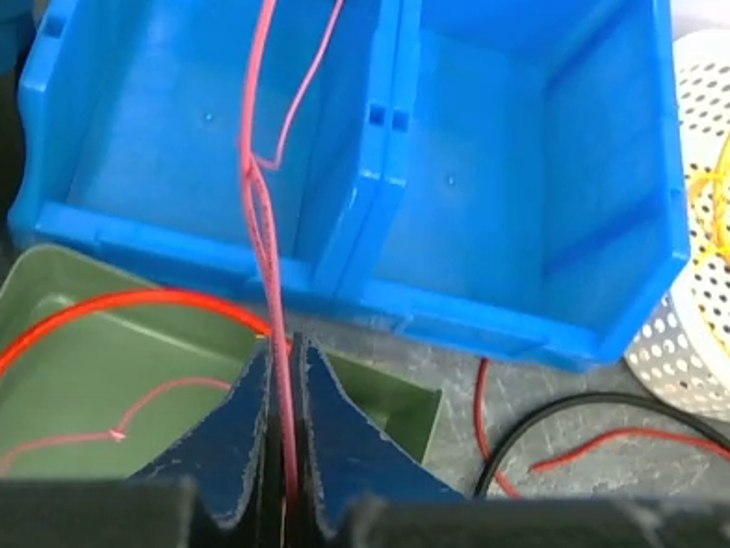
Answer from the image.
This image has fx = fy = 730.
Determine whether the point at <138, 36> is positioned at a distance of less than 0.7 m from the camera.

Yes

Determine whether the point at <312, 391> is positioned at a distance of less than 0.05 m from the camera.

No

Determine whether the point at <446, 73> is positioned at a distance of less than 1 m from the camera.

Yes

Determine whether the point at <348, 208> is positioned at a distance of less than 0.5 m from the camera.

Yes

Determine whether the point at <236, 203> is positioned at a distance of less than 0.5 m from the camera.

Yes

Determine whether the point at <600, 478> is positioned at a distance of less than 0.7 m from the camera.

Yes

